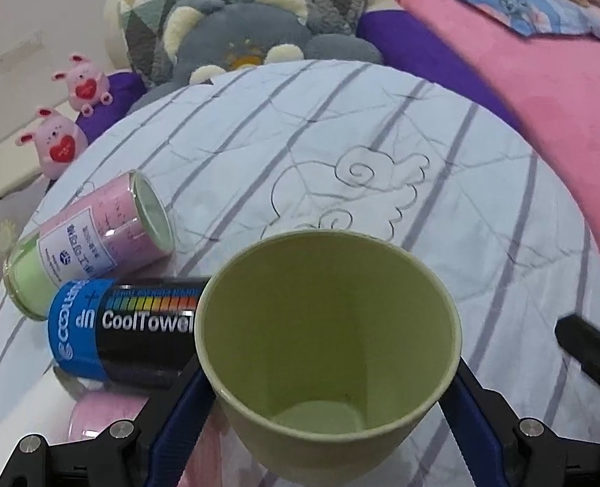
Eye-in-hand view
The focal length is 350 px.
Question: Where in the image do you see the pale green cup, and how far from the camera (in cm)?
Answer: <331, 347>, 13.5 centimetres

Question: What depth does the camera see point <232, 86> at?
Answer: The distance between the lens and point <232, 86> is 35.6 centimetres.

